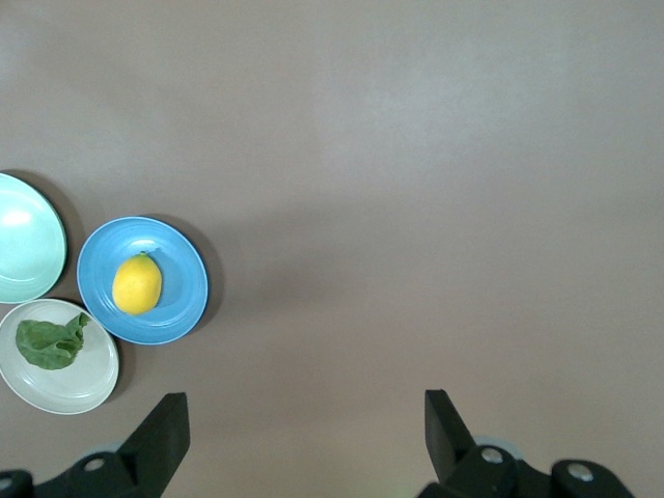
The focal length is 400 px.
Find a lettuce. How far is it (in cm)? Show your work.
Position in the image: (50, 343)
Edges: (18, 347), (82, 340)
Apparent size = √((82 - 18)² + (347 - 340)²) = 64 px
Physical size ≈ 9.9 cm
Distance from the camera = focal length × physical size / apparent size = 400 × 9.9 / 64 = 61.9 cm
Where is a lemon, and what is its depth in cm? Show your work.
Position in the image: (137, 283)
Edges: (137, 255), (137, 314)
Apparent size = 314 - 255 = 59 px
Physical size ≈ 8.5 cm
Distance from the camera = focal length × physical size / apparent size = 400 × 8.5 / 59 = 57.6 cm
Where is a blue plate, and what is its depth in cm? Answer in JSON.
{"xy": [176, 302], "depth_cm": 61.4}
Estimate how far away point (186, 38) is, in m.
0.542
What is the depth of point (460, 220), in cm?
57.1
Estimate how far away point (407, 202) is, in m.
0.571
